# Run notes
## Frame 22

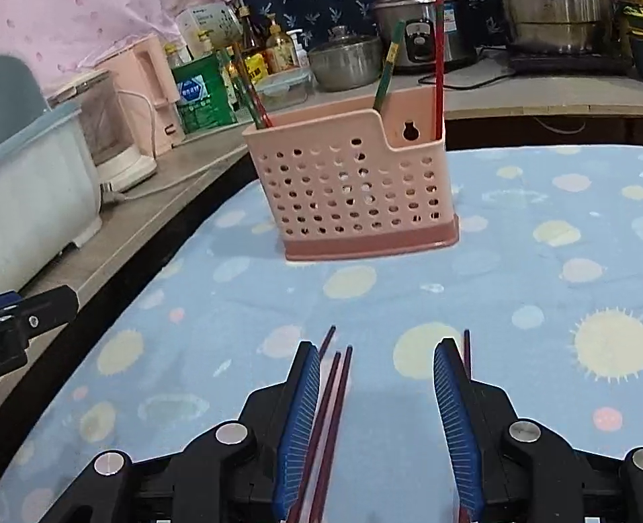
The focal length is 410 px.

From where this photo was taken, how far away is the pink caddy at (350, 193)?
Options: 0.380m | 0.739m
0.380m
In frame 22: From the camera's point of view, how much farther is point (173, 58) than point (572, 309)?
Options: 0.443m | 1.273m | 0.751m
0.751m
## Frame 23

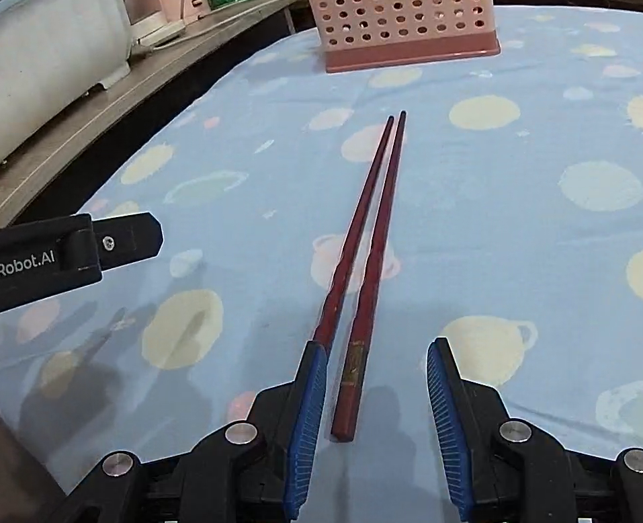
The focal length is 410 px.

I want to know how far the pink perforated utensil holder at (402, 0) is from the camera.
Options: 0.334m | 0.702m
0.334m
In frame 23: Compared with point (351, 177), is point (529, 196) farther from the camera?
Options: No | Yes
No
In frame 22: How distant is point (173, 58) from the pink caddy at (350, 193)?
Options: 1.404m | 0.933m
0.933m
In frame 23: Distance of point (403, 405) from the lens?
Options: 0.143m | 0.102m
0.143m
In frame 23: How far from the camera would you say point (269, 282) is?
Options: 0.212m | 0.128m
0.212m
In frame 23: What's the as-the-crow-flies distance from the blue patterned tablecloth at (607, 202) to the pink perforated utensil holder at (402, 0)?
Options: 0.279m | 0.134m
0.279m
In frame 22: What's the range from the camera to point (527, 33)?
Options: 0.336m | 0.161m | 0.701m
0.701m
